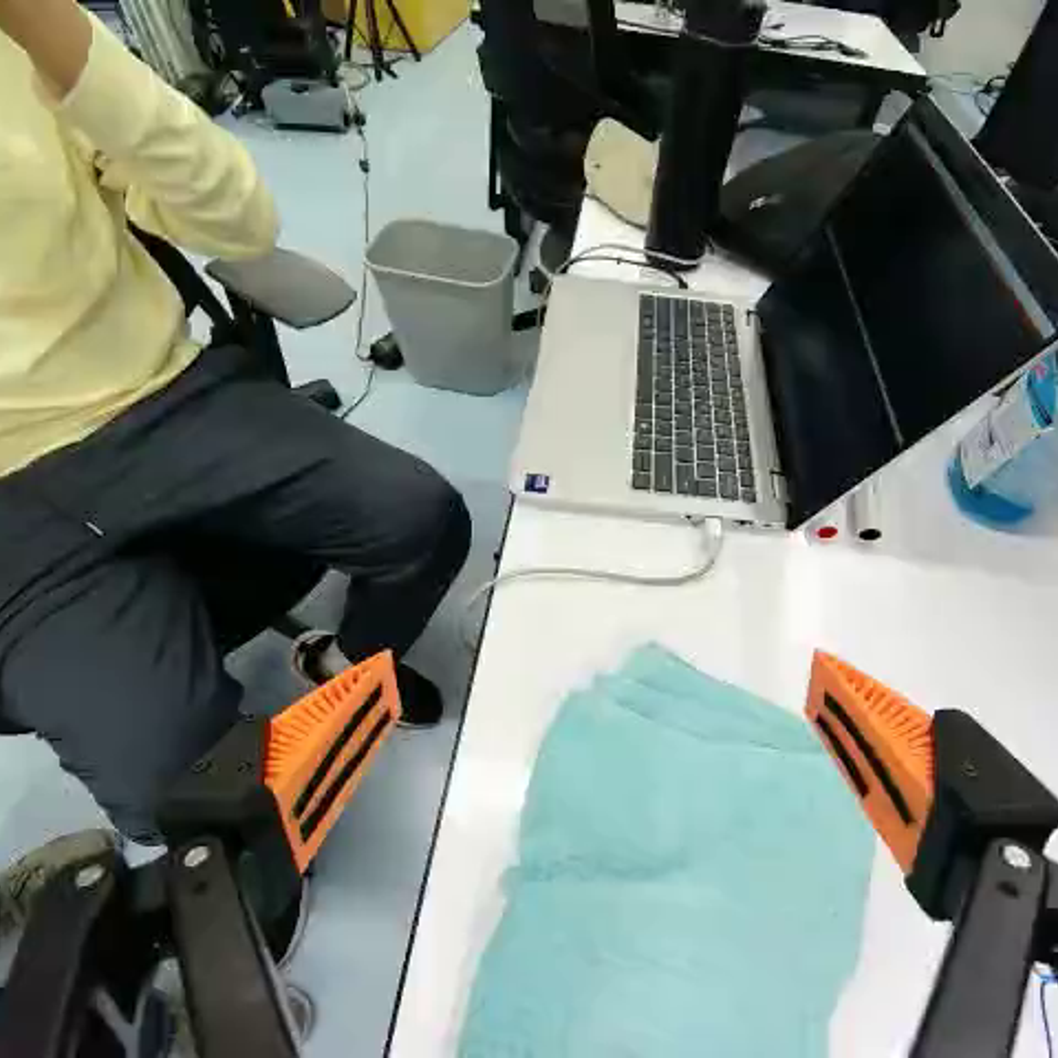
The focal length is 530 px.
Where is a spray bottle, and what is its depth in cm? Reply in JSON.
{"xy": [1050, 430], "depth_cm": 37.8}
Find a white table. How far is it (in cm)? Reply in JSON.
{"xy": [968, 684], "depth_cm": 37.0}
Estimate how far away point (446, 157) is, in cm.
236.4
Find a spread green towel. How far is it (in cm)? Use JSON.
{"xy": [675, 884], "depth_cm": 26.1}
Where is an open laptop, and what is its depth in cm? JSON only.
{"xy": [697, 395], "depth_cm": 48.9}
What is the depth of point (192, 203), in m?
0.505
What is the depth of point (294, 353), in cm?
159.8
